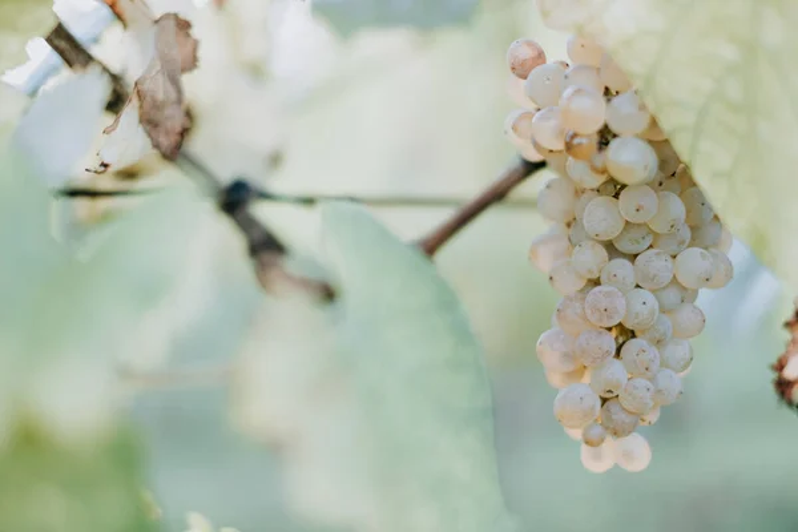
<question>I'm wondering how far the single grape at (576, 406) is from the white grape at (631, 160). Reply in plain English.</question>
<answer>I get 72 millimeters.</answer>
<question>How wide is the vine branch at (479, 205) from the gripper's point of view? Reply in plain English.</question>
<answer>6 millimeters, roughly.</answer>
<question>The white grape at (631, 160) width? Reply in plain English.</question>
<answer>I'd put it at 14 millimeters.</answer>
<question>The single grape at (576, 406) — how wide is it in reality? Reply in plain English.</question>
<answer>It measures about 13 millimeters.</answer>
